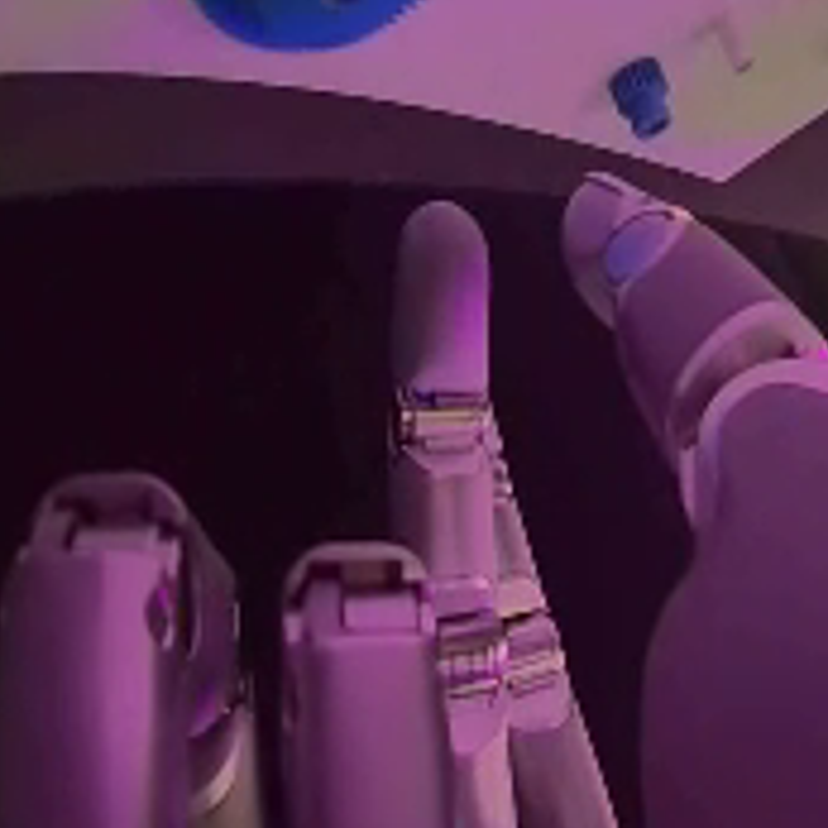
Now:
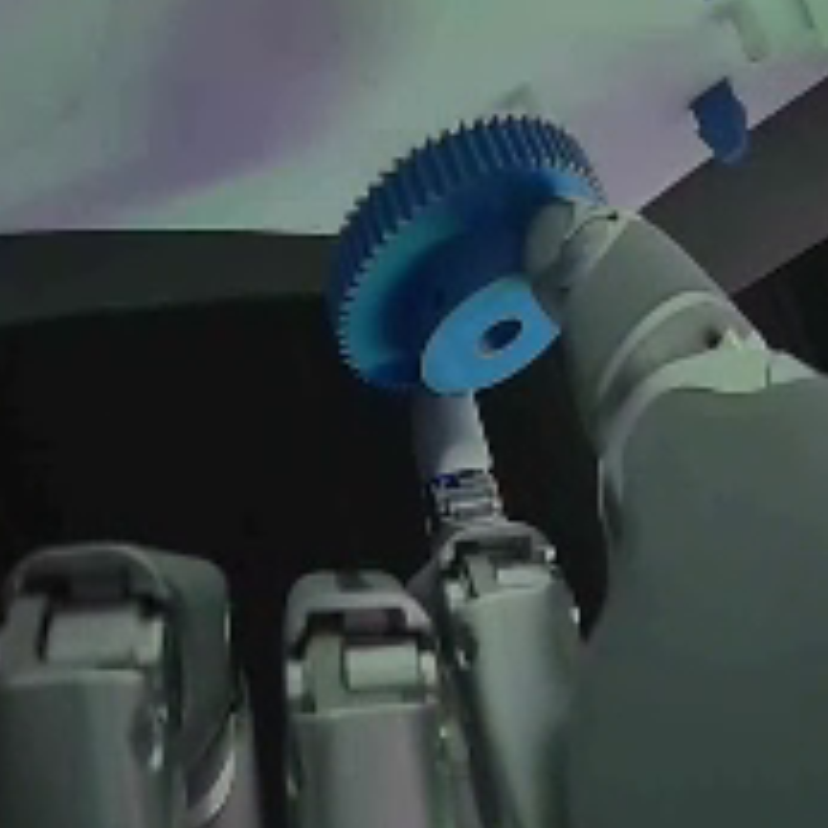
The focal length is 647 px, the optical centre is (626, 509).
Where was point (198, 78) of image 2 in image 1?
out of view
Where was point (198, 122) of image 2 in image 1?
[477, 14]
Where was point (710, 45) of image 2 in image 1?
out of view
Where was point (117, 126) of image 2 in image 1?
[416, 7]
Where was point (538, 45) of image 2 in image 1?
out of view
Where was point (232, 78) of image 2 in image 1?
out of view
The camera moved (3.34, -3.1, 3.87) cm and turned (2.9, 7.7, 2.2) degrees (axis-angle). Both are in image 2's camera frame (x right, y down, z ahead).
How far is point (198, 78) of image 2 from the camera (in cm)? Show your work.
Match in image 1: out of view, so can't triangulate
Depth: about 11.5 cm
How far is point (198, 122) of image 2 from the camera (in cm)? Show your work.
Match in image 1: (477, 14)
Lens distortion: too large to triangulate
Depth: about 12.7 cm
